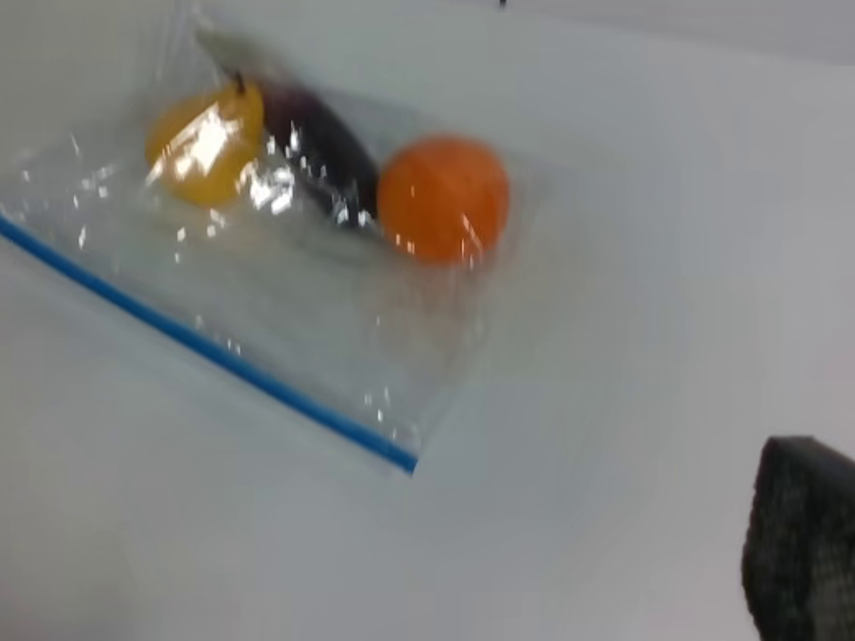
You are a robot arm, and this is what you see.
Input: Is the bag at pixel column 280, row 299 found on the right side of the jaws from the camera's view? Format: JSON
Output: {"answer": false}
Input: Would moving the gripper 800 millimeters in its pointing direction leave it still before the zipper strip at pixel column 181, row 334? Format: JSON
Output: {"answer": false}
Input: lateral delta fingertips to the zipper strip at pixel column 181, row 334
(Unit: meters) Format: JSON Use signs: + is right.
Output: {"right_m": -0.081}
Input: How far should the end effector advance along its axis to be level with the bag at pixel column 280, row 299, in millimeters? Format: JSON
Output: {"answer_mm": 407}
